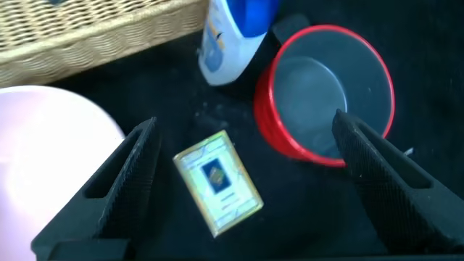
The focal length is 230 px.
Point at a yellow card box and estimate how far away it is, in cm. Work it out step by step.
Location: (208, 162)
Endpoints: (198, 143), (239, 221)
Size in the image = sqrt((239 - 198)^2 + (221 - 143)^2) = 88 px
Real size: about 9.6 cm
Distance = focal length * real size / size in the image = 230 * 9.6 / 88 = 25.1 cm
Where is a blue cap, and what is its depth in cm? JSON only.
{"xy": [254, 11], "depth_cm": 14.0}
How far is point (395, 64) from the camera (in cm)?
34.3
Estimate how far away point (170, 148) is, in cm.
26.5
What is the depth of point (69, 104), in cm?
19.3
